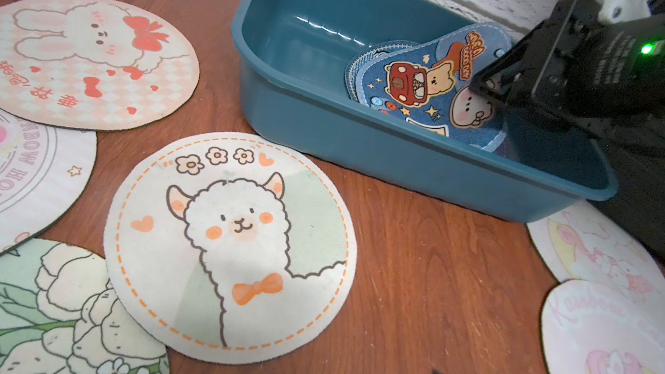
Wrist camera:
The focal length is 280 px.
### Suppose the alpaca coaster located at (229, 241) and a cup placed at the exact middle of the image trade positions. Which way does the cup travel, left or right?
Left

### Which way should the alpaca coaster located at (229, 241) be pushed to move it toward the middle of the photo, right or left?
Right

